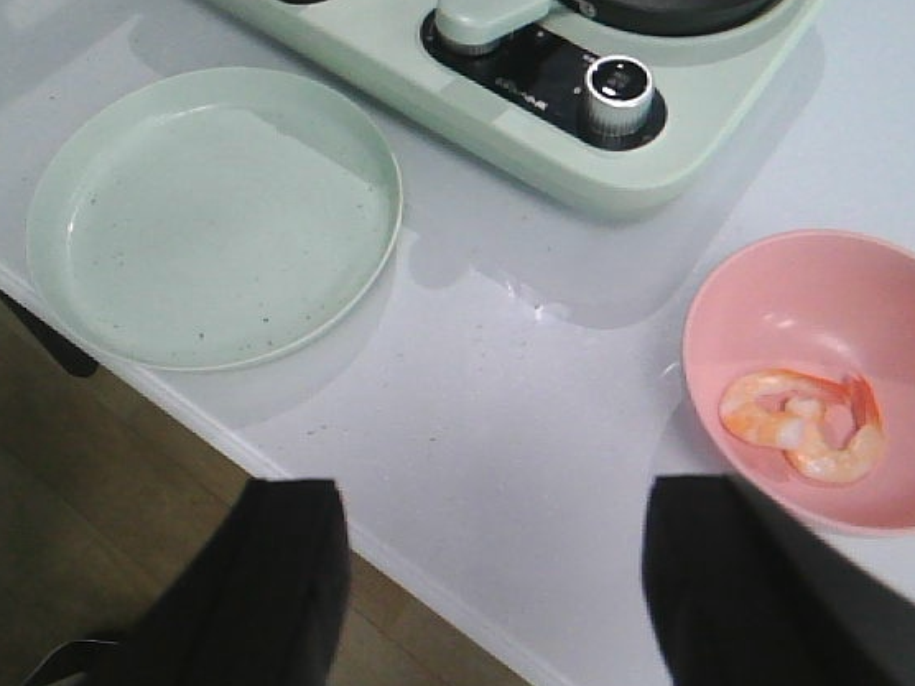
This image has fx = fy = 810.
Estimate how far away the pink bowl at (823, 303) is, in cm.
35.0
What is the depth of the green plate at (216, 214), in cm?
40.1
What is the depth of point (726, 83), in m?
0.403
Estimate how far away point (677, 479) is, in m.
0.111
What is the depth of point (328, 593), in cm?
9.9
